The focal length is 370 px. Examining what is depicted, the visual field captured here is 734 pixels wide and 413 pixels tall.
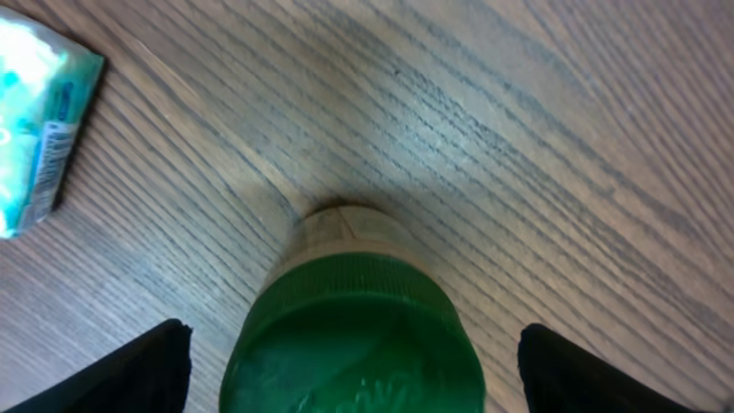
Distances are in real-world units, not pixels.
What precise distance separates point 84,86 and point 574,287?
8.92 inches

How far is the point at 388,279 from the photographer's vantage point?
9.2cm

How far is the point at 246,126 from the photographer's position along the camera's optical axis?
0.155m

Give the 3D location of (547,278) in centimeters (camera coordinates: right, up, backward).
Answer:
(8.8, -3.5, -17.8)

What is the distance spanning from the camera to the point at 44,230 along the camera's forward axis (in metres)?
0.160

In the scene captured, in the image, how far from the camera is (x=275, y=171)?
0.159 m

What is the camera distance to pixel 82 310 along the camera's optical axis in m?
0.169

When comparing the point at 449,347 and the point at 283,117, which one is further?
the point at 283,117

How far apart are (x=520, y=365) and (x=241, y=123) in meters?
0.132

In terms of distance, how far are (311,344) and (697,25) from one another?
200 mm

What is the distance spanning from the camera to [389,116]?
157 mm

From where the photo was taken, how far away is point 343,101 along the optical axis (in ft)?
0.507

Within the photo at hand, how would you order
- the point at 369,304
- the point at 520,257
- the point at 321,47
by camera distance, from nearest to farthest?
1. the point at 369,304
2. the point at 321,47
3. the point at 520,257

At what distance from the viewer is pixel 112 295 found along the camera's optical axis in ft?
0.551

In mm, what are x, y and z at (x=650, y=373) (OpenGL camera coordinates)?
(151, -89, -194)

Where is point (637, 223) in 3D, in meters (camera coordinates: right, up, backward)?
(0.129, -0.009, -0.174)

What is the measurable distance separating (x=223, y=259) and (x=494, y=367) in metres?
0.143

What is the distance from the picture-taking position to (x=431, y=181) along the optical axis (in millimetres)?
164

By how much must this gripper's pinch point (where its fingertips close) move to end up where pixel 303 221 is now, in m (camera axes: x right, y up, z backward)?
(-0.026, 0.028, -0.065)

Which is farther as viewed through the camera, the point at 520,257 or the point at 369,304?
the point at 520,257

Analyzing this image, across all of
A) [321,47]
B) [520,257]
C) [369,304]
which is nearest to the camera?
[369,304]

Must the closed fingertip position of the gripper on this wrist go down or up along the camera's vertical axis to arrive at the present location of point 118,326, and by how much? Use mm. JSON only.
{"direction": "down", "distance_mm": 22}

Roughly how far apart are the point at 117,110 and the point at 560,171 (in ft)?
0.626

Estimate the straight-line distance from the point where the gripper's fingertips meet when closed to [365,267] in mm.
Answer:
19

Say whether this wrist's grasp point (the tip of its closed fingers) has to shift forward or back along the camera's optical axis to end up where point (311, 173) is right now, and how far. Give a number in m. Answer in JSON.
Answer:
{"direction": "forward", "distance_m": 0.066}

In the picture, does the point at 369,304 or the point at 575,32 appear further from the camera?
the point at 575,32

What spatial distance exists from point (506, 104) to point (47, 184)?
0.611ft
